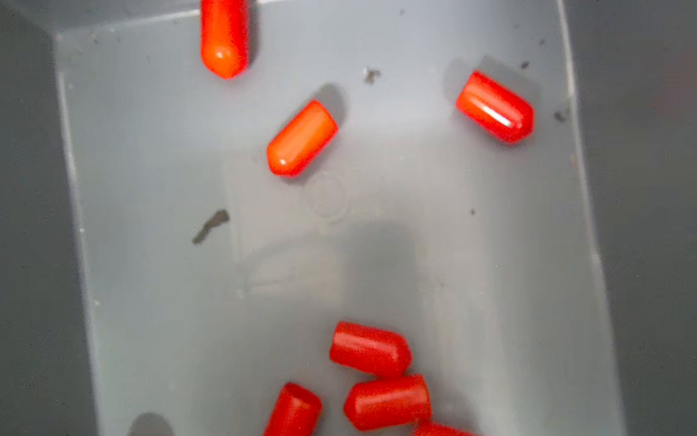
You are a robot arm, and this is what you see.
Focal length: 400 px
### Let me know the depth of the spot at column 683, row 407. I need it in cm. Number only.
7.2

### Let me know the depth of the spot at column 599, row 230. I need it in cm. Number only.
9.6

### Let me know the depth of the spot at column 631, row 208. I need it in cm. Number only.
8.4

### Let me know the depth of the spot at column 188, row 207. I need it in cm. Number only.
10.8

